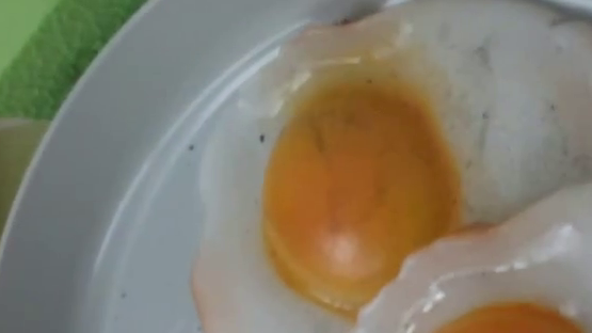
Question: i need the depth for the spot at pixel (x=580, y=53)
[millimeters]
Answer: About 140 millimeters from the camera.

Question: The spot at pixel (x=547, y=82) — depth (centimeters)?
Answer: The camera is 14.2 centimeters from the spot at pixel (x=547, y=82).

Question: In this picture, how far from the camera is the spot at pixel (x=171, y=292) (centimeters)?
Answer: Approximately 19.1 centimeters.

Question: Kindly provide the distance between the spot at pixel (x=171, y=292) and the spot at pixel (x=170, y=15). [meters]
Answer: My estimate is 0.054 meters.

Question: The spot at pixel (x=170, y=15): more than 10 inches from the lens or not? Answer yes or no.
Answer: No.

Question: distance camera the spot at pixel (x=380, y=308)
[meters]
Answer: The depth is 0.148 meters.

